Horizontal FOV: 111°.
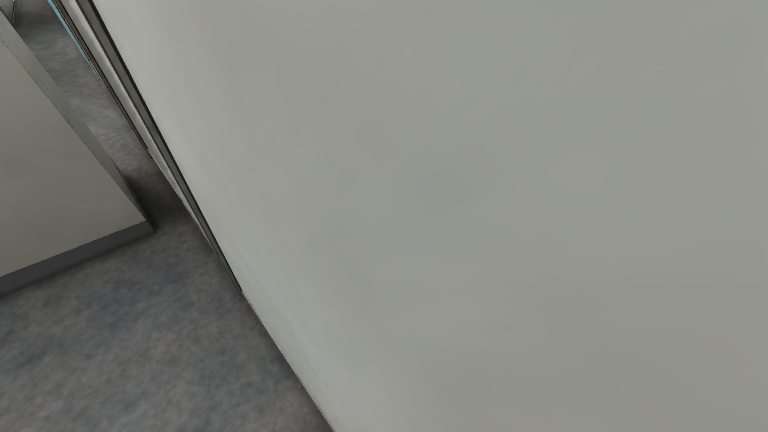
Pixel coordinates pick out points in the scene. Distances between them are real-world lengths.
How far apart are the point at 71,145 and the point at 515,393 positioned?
127.5cm

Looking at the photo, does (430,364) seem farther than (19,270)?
No

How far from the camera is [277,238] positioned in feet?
0.689

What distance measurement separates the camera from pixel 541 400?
0.072 m

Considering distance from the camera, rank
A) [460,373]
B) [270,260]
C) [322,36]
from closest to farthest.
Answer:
1. [322,36]
2. [460,373]
3. [270,260]

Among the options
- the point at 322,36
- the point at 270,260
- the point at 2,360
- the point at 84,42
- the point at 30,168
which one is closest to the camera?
the point at 322,36

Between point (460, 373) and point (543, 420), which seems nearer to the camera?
point (543, 420)

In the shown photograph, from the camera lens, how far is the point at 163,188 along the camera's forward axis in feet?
4.537

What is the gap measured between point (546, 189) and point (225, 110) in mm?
172

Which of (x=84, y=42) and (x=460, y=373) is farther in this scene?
(x=84, y=42)

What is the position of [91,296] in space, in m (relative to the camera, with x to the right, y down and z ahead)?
(-1.122, 0.309, 1.032)

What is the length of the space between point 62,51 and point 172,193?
64.50 inches

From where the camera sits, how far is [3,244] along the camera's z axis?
2.867 feet

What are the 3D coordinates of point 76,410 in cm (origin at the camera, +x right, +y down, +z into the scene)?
(-96.0, 60.7, 84.0)

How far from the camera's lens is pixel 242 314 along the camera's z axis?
1101 millimetres

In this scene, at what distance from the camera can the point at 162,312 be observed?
1048mm

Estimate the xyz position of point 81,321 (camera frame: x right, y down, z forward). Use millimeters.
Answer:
(-1100, 384, 979)

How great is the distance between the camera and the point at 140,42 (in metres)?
0.246

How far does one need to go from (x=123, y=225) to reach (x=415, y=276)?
1481 millimetres

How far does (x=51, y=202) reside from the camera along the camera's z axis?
88.7cm

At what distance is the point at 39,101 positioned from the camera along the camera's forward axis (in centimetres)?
72.1

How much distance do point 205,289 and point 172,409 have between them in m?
0.413

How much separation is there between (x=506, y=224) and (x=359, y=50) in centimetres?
5.1
